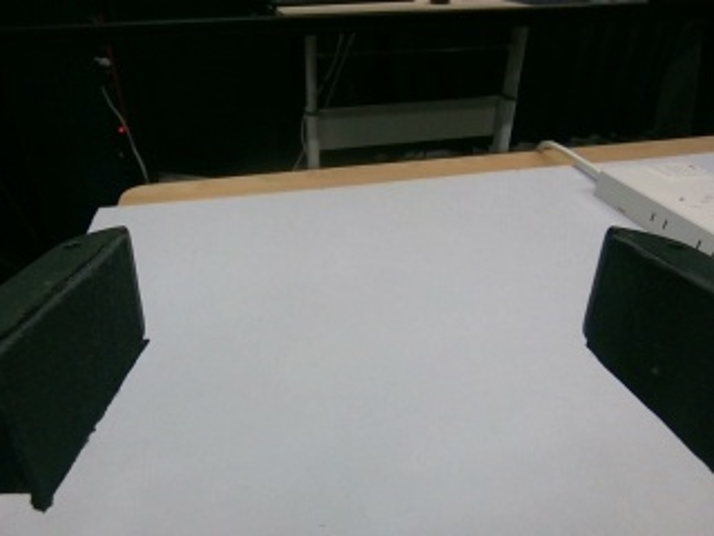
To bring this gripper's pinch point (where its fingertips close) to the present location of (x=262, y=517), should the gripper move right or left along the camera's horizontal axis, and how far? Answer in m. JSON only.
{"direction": "left", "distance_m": 0.040}

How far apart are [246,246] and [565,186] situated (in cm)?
30.8

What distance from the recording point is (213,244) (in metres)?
0.371

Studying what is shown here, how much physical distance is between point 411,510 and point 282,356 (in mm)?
107

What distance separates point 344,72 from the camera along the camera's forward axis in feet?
6.510

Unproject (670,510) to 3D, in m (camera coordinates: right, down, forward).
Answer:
(0.122, 0.094, 0.195)

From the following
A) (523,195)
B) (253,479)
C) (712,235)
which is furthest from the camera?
(523,195)

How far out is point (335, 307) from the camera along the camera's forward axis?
0.304 meters

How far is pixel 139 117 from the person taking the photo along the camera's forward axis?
1918 mm

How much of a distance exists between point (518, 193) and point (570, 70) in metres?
2.302

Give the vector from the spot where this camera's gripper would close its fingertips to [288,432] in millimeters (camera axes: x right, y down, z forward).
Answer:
(-35, 74, 109)

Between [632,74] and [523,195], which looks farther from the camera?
[632,74]

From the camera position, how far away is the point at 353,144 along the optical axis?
185.4 centimetres

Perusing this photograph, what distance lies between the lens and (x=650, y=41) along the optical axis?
239.5 cm

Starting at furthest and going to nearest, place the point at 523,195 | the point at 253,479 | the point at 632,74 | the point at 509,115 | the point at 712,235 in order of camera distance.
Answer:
the point at 632,74 > the point at 509,115 > the point at 523,195 > the point at 712,235 > the point at 253,479

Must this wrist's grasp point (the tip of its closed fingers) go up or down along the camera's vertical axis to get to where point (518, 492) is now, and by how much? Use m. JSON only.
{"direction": "down", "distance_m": 0.089}

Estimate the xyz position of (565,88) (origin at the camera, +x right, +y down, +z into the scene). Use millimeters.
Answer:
(1022, -884, 2437)

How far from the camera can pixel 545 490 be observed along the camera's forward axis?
20.0 cm

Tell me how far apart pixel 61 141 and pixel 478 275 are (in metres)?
1.332

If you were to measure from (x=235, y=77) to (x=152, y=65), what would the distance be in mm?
319

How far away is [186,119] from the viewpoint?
1.957 meters

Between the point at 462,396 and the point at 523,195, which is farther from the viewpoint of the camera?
the point at 523,195

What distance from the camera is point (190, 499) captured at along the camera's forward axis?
0.191 meters

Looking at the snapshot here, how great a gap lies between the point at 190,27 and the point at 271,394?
94.6 cm

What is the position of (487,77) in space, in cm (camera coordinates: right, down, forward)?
(55.6, -81.8, 210.7)

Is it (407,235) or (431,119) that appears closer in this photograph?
(407,235)

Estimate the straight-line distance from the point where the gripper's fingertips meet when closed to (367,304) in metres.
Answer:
0.196
